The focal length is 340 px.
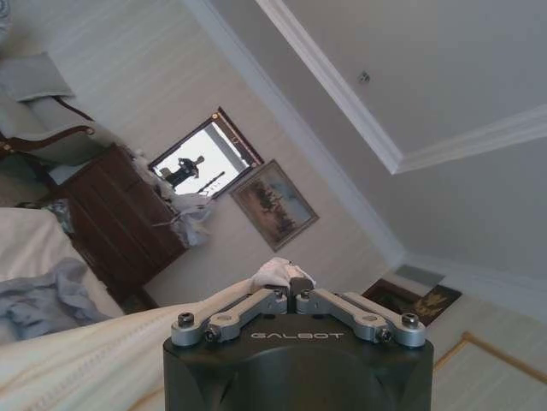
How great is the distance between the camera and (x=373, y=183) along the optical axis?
314.6 centimetres

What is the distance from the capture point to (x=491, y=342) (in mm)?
1975

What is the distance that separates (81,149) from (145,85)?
0.968 metres

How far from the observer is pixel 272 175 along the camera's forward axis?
3.559 metres

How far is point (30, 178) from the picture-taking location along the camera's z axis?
3.136 meters

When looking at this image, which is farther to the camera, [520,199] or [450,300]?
[450,300]

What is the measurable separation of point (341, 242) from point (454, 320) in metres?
1.461

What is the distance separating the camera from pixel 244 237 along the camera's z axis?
353.7 centimetres

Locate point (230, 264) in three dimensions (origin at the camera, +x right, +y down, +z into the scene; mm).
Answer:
(-412, 585, 3518)

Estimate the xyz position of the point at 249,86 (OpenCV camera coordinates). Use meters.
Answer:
(-0.210, -1.307, 3.573)

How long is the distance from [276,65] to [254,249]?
6.024 ft

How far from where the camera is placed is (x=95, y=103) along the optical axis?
11.198 ft

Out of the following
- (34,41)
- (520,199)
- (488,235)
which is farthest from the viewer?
(34,41)

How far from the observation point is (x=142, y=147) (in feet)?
11.311

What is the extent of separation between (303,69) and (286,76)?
407 mm

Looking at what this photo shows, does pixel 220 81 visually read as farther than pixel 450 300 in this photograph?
Yes

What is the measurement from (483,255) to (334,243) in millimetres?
1500

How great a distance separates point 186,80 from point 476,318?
3.327m

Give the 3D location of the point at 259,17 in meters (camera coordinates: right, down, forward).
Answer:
(-0.085, -1.581, 2.756)

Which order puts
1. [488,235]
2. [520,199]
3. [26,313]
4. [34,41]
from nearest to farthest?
[26,313], [520,199], [488,235], [34,41]

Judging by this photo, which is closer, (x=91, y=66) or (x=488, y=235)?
(x=488, y=235)

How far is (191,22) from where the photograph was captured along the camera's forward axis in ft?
11.587

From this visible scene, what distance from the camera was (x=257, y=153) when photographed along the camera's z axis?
3505mm
